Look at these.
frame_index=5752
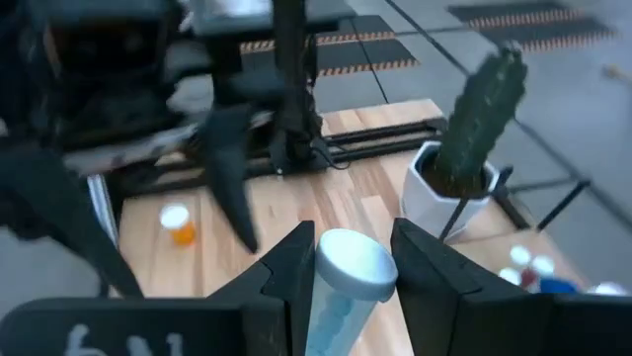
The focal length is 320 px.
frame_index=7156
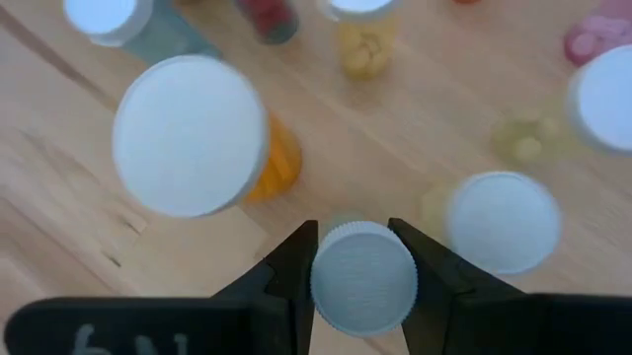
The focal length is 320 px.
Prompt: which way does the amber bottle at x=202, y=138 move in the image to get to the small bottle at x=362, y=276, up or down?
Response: Down

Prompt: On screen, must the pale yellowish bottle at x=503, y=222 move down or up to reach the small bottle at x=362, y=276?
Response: Down

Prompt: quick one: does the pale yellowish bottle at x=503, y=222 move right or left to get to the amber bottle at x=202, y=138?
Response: Left

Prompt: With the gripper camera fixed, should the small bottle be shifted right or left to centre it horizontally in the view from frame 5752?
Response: Right

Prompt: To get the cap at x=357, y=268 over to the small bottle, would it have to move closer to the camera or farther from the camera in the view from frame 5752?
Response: Farther

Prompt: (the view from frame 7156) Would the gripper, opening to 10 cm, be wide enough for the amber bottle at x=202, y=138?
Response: Yes

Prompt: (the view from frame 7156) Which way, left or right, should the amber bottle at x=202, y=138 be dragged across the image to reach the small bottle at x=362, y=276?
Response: Right

